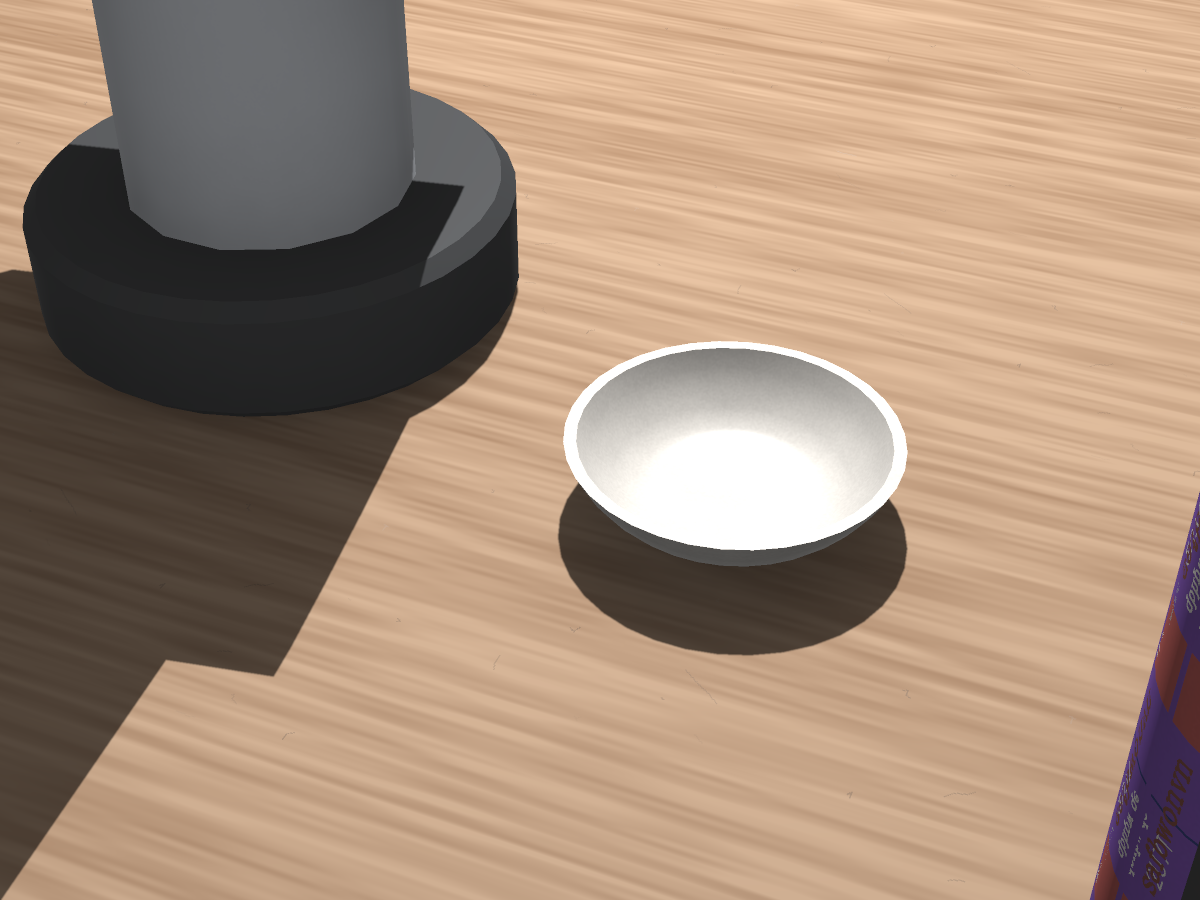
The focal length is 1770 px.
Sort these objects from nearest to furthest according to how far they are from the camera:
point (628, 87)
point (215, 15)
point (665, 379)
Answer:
point (215, 15) → point (665, 379) → point (628, 87)

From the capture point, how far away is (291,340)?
0.435m

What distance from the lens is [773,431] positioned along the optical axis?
43.9cm

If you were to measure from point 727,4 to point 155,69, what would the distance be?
0.942ft

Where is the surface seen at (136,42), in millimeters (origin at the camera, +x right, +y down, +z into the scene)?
(-111, -97, 422)

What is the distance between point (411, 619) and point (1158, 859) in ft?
0.567

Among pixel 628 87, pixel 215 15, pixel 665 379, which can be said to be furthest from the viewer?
pixel 628 87

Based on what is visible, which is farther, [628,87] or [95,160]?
[628,87]

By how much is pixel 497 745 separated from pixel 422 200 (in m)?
0.168

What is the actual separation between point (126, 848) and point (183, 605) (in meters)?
0.069

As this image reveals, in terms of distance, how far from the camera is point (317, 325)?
1.426 feet

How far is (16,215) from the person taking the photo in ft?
1.748

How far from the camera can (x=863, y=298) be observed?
497 mm

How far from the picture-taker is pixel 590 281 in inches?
19.85

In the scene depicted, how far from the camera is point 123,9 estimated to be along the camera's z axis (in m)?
0.418

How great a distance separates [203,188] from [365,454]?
3.05 inches

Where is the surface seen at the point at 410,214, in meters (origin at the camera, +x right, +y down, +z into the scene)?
(-0.050, -0.062, 0.465)

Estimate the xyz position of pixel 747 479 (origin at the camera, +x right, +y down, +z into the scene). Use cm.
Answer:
(3.6, 0.7, 42.6)

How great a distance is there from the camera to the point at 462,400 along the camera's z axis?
459 mm

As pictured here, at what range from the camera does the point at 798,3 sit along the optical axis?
0.656 meters

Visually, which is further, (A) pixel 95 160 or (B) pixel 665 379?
(A) pixel 95 160
